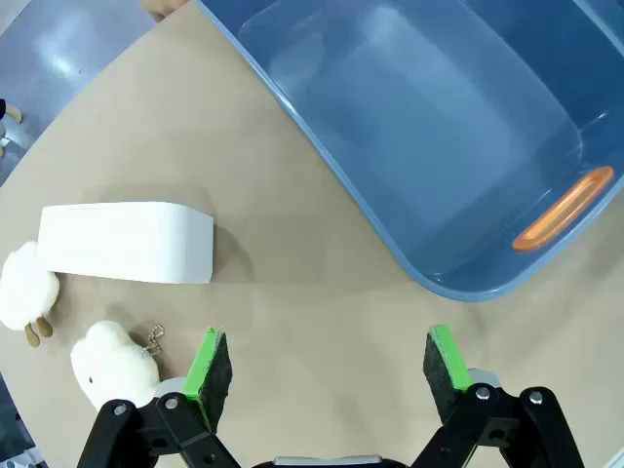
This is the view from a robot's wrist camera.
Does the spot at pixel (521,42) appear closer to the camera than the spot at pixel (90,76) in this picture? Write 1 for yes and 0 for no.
1
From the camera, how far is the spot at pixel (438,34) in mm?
237
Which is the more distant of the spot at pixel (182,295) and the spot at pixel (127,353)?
spot at pixel (182,295)
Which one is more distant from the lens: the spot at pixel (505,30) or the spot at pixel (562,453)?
spot at pixel (505,30)
